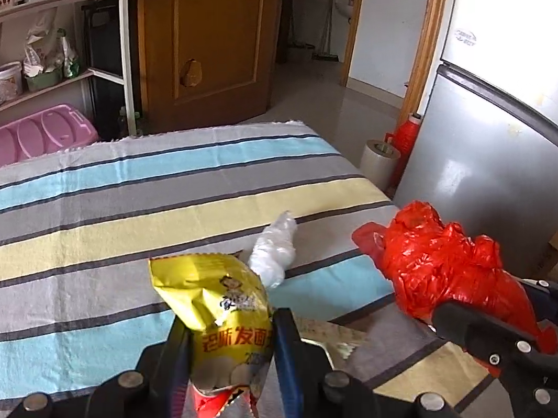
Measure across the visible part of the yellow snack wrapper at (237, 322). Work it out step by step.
True size ≈ 2.8 cm
Edges: (193, 340), (269, 310)
Size in pixels = sqrt((269 - 193)^2 + (340 - 310)^2) = 82 px
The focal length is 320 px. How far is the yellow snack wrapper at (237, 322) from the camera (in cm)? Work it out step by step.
Distance from the camera = focal length * true size / size in pixels = 320 * 2.8 / 82 = 10.9 cm
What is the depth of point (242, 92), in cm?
148.9
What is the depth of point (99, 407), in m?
0.065
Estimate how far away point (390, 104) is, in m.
2.192
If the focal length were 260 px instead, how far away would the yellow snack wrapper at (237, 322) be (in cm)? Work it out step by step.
Distance from the camera = focal length * true size / size in pixels = 260 * 2.8 / 82 = 8.9 cm
